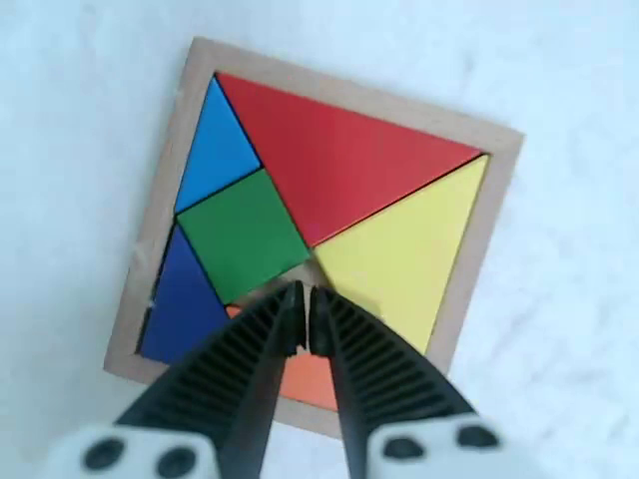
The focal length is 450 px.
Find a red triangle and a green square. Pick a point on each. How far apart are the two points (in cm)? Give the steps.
Red triangle: pixel (337, 164), depth ≈ 15.6 cm
Green square: pixel (243, 235), depth ≈ 15.5 cm
Gap in the image plane ≈ 4.1 cm
Depth gap = 15.6 − 15.5 = 0.1 cm
Distance = √(gap in the image plane² + depth gap²) = √(4.1² + 0.1²) = 4.1 cm
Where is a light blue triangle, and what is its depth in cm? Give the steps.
Location: (223, 157)
Opposite edges: (192, 144), (258, 163)
Apparent size = √((258 − 192)² + (163 − 144)²) = 69 px
Actual size ≈ 2.4 cm
Depth = focal length × actual size ÷ apparent size = 450 × 2.4 ÷ 69 = 15.7 cm
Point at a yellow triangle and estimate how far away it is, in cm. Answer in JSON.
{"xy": [391, 261], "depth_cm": 15.7}
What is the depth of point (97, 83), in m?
0.162
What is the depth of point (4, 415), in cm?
16.4
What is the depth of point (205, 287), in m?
0.157
